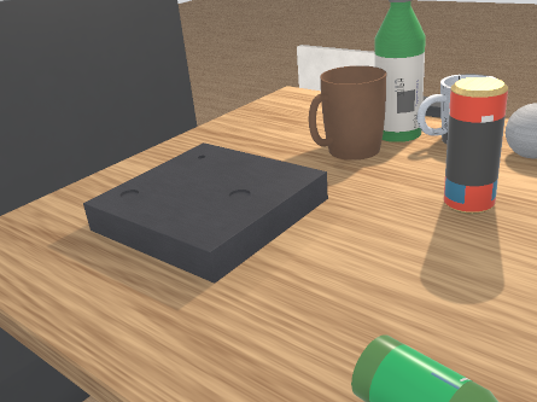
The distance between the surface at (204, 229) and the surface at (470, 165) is 27.3 centimeters.
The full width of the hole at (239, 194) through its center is 2.4 centimeters.
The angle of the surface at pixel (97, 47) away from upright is 0 deg.
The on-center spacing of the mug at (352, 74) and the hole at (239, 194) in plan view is 22.9 centimeters.
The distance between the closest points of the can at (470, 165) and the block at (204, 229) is 12.8 centimeters.
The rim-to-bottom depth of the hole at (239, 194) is 0.3 centimeters.
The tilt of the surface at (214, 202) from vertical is 90 deg.
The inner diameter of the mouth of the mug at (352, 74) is 8.0 centimeters.
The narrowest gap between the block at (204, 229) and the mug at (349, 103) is 7.2 centimeters.
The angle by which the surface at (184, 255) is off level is 90 deg.
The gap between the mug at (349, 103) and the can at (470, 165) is 13.3 centimeters.
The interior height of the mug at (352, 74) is 10.1 centimeters.
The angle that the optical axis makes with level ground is 28 deg.
